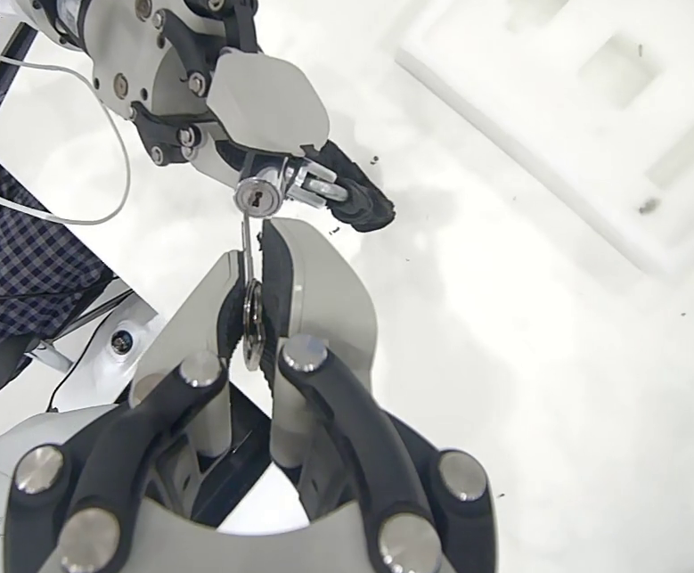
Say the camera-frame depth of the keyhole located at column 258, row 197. 15.8 centimetres
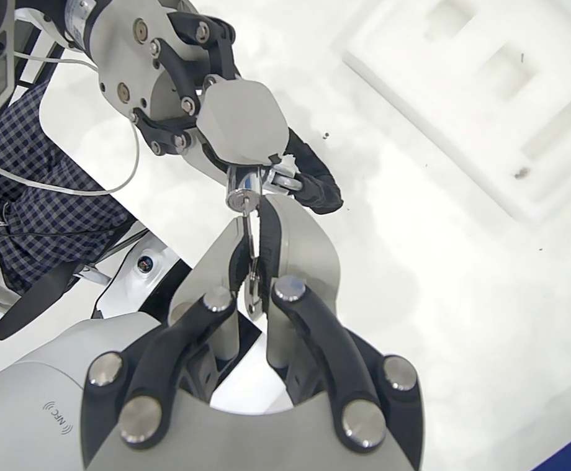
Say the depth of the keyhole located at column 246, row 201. 15.0 centimetres
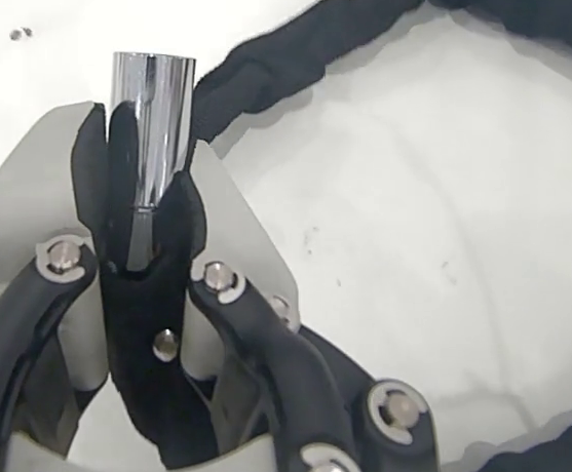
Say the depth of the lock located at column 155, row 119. 10.4 centimetres
